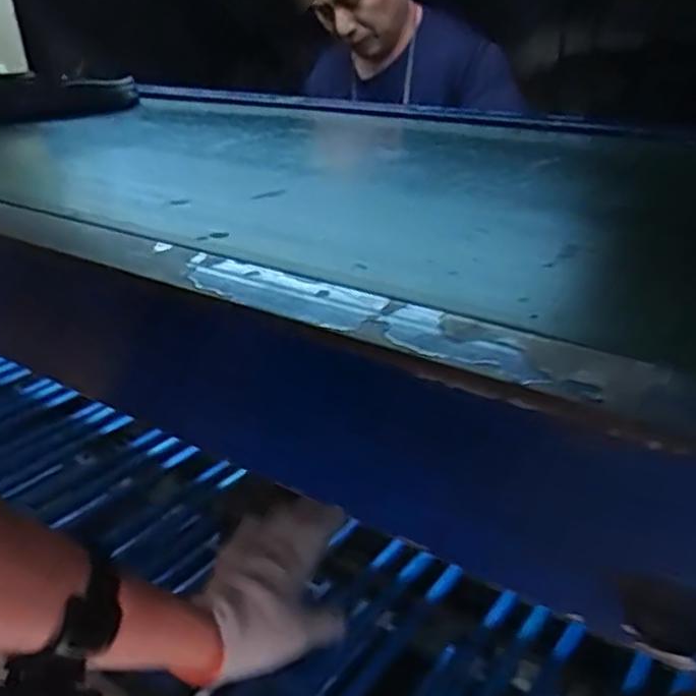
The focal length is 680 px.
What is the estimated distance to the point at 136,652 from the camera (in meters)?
0.449

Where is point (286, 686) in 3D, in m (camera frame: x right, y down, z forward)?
(-0.055, 0.305, 0.594)

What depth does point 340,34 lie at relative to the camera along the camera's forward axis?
1.262 m

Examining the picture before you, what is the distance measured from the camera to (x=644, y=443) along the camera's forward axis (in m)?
0.176

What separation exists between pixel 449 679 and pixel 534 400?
30.15 inches

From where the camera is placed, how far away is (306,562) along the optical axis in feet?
1.753

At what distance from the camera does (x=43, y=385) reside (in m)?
1.099

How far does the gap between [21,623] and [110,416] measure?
2.035 feet

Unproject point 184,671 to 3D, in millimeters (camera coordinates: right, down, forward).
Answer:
(-115, 230, 472)

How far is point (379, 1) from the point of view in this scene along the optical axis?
1.242 m

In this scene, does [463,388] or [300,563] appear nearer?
[463,388]

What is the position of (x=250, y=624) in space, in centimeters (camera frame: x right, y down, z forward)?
(-7.1, 20.3, 48.8)

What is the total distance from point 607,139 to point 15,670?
0.579 meters

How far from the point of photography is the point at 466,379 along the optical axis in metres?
0.206

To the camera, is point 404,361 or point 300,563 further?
point 300,563

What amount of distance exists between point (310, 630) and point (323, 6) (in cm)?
108.8

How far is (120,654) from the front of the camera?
0.445 metres

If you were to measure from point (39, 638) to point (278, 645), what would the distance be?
16.6 cm

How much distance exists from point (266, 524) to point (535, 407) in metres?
0.426

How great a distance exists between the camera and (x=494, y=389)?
0.201 metres
